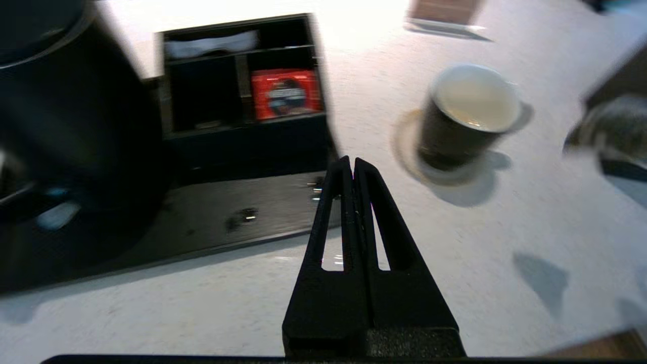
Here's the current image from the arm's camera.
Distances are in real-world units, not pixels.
| distance the spot at pixel (457, 74) to the spot at pixel (206, 264) | 327 mm |
| measured depth of the spot at pixel (128, 275) | 318 mm |
| true distance the spot at pixel (466, 24) to the spot at pixel (418, 178) | 296 mm |
| the spot at pixel (418, 178) distance from viewpoint | 396 mm |
| 3D dist the spot at pixel (425, 27) to the spot at pixel (128, 275) | 533 mm |
| the spot at pixel (466, 24) z-depth | 521 mm |
| more distant of the spot at pixel (457, 74) / the spot at pixel (255, 343) | the spot at pixel (457, 74) |
